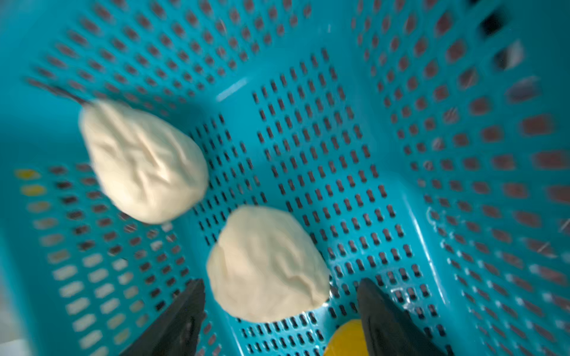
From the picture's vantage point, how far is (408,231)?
0.149 m

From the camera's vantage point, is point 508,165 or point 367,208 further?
point 367,208

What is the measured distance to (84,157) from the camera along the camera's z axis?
5.90 inches

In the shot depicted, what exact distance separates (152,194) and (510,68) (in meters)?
0.177

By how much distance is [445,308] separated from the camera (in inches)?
5.74

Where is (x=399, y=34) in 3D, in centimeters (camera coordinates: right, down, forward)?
(6.0, -6.5, 10.0)

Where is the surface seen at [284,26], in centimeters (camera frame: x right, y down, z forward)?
(0.3, -9.7, 14.0)

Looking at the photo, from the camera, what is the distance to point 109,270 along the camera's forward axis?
14.2cm

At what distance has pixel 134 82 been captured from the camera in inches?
5.46

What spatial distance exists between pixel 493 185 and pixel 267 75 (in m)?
0.152

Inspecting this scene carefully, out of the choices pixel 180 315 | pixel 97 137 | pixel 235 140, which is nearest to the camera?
pixel 180 315

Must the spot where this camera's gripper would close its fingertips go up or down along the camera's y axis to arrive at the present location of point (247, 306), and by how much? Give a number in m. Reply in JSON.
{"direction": "down", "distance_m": 0.027}

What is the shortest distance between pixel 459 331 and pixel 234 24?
0.252 m

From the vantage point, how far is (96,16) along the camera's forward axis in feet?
0.332

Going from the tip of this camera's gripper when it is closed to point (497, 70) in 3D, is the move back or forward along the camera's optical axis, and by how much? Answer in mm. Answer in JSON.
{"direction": "back", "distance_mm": 29}

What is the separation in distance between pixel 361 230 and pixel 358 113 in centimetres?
8.4

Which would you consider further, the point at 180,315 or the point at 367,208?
the point at 367,208

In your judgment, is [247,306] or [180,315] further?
[247,306]

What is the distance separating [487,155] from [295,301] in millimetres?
119

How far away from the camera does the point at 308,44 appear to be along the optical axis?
152mm

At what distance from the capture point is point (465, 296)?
13.4 cm

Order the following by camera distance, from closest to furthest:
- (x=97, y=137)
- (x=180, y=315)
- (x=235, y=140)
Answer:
(x=180, y=315), (x=97, y=137), (x=235, y=140)

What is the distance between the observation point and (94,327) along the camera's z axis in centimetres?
12.6

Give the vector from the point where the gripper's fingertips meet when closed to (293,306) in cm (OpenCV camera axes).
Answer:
(0.8, 2.7, 3.1)

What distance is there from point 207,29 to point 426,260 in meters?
0.210

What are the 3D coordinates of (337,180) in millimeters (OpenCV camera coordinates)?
(47, 4, 161)

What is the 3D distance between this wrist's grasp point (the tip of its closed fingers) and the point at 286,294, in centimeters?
3.5
